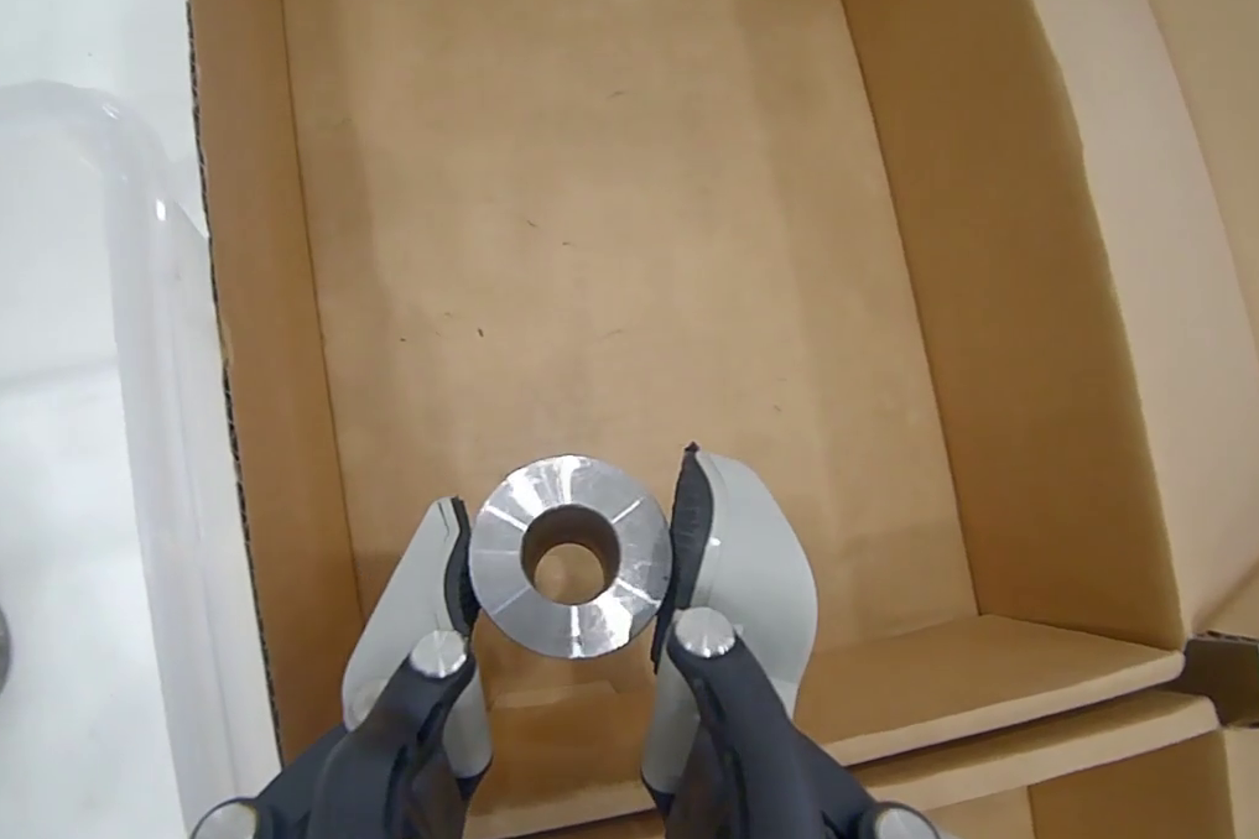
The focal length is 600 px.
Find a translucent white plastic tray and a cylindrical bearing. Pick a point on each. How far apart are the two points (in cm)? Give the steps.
Translucent white plastic tray: pixel (26, 415), depth: about 18.3 cm
Cylindrical bearing: pixel (555, 500), depth: about 11.3 cm
Difference across the image: about 17.5 cm
Depth difference = 18.3 - 11.3 = 7.0 cm
Total distance = sqrt(difference across the image^2 + depth difference^2) = sqrt(17.5^2 + 7.0^2) = 18.8 cm
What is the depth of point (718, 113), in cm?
20.2
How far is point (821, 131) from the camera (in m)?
0.20
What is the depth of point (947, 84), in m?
0.17
